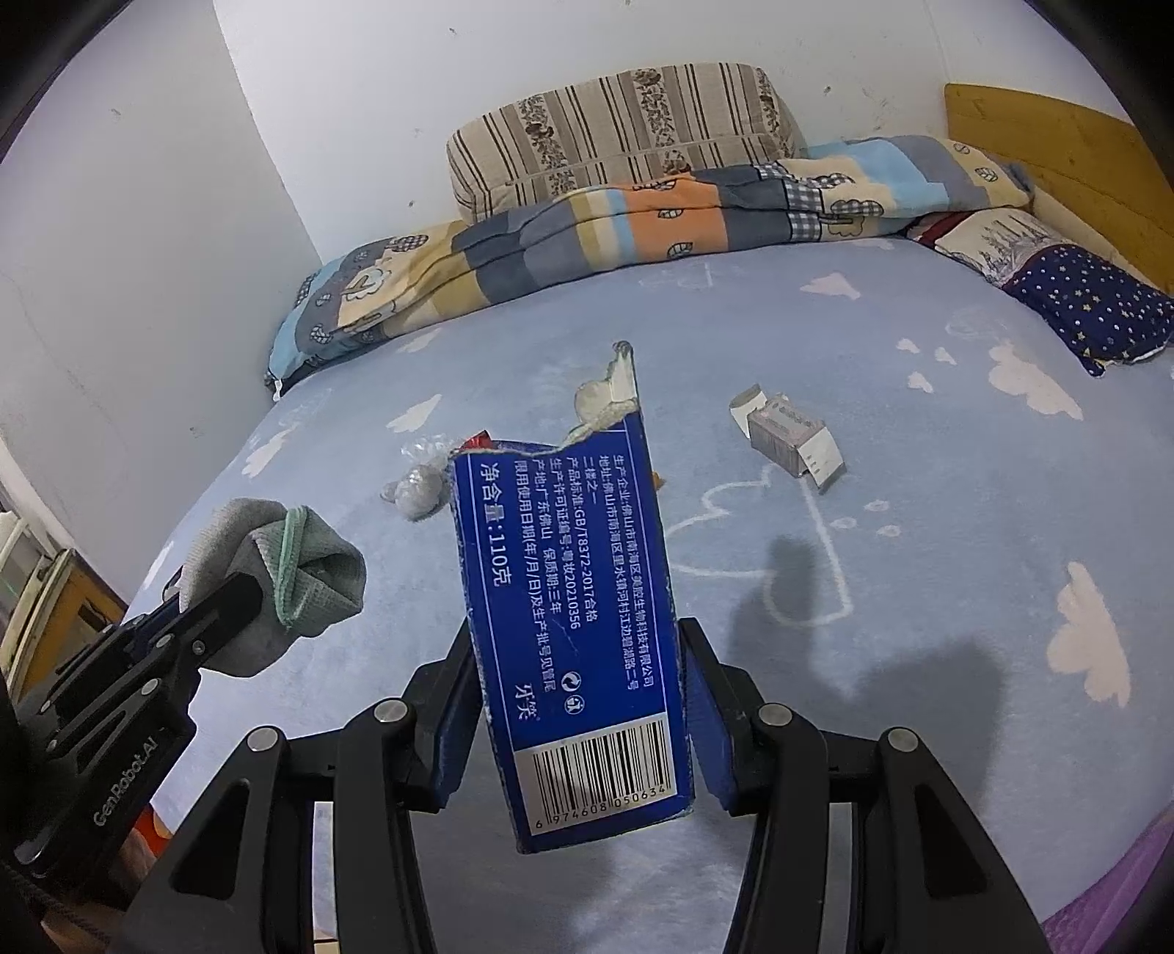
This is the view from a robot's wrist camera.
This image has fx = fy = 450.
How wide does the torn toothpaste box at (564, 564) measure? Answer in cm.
I'd say 4.3 cm.
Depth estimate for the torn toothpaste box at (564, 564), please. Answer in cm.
Depth: 9.1 cm.
